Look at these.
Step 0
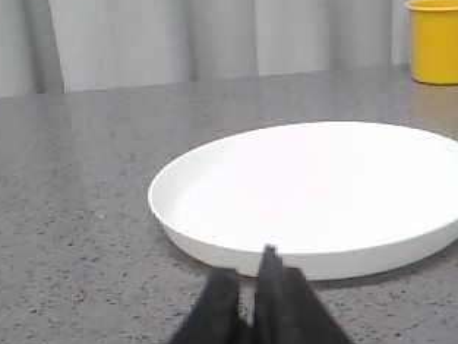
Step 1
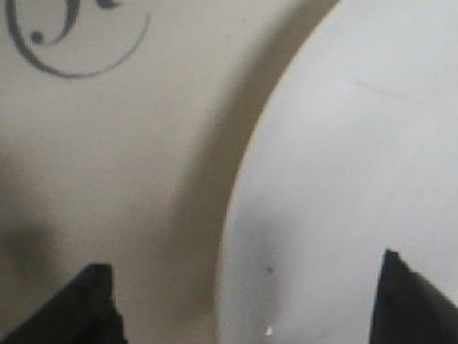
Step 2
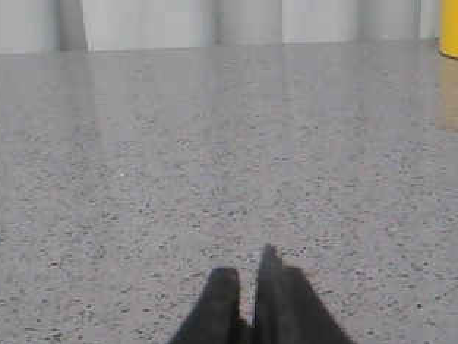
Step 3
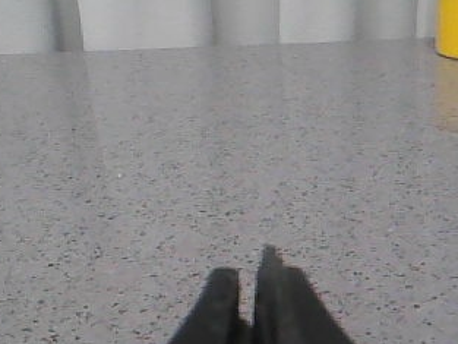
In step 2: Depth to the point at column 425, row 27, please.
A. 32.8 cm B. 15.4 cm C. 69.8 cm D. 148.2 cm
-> C
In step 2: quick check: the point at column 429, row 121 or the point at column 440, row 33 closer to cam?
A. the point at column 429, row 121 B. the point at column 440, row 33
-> A
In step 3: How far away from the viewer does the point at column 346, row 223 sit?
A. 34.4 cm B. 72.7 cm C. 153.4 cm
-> A
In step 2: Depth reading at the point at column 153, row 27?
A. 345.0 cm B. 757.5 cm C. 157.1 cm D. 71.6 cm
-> D
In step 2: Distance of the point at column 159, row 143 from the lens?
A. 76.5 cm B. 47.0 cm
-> B
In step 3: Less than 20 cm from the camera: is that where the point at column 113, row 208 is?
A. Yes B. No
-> B
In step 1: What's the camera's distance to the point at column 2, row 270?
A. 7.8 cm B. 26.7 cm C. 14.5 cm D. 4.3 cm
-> C
